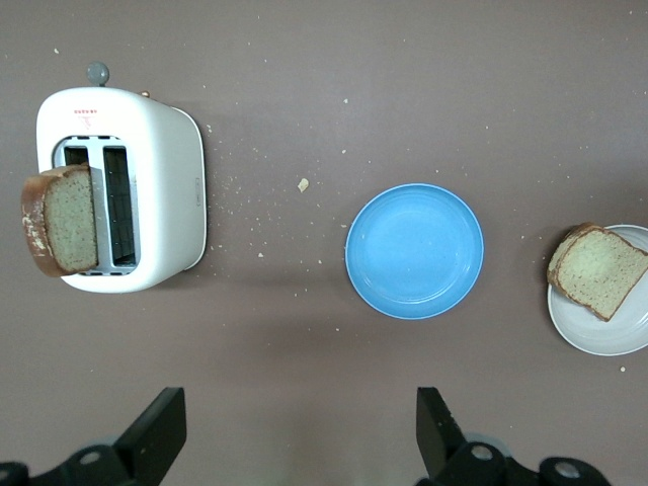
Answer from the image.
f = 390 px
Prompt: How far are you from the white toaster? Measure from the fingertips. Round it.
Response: 13 inches.

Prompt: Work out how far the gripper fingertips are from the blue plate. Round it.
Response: 17 inches.

